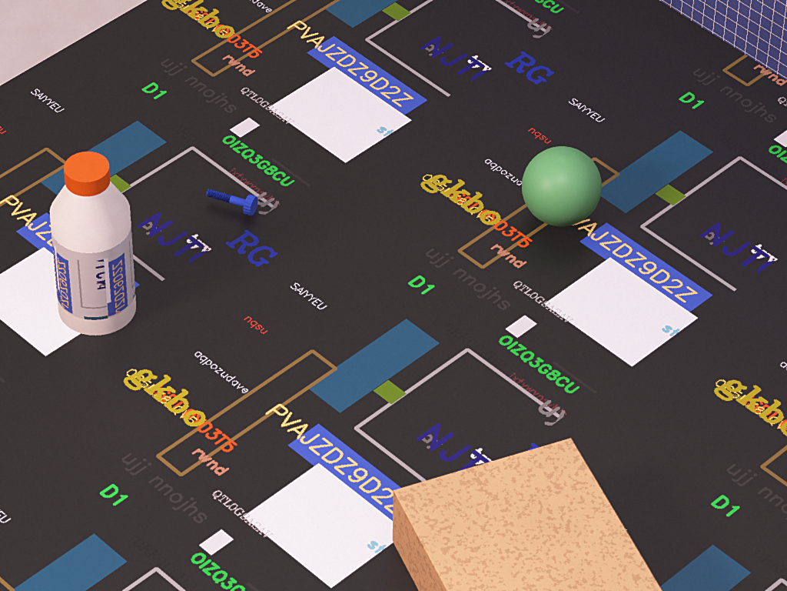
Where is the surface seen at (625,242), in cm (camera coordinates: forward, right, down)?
(221.9, 16.5, -3.7)

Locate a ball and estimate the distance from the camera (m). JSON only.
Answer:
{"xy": [561, 186], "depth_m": 2.189}

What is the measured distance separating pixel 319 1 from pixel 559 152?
0.966 feet

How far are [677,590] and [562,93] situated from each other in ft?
1.581

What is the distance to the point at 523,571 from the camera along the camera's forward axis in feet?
6.356

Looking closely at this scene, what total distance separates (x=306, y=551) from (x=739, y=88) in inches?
21.85

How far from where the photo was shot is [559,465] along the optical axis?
200.0 cm

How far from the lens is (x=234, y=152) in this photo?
2280 mm

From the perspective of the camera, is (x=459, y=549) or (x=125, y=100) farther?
(x=125, y=100)

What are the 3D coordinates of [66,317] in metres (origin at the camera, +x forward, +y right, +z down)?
(2.146, -0.225, 0.015)

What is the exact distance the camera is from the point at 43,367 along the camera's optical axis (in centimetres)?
212.5

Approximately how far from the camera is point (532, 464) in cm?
200.0

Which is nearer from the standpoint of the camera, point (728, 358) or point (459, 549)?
point (459, 549)

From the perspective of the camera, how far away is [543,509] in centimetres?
197.3

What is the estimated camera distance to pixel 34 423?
2.088 m

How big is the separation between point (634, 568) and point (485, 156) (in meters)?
0.443

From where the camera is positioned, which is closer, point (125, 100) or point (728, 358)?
point (728, 358)

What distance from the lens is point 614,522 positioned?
1.966 m
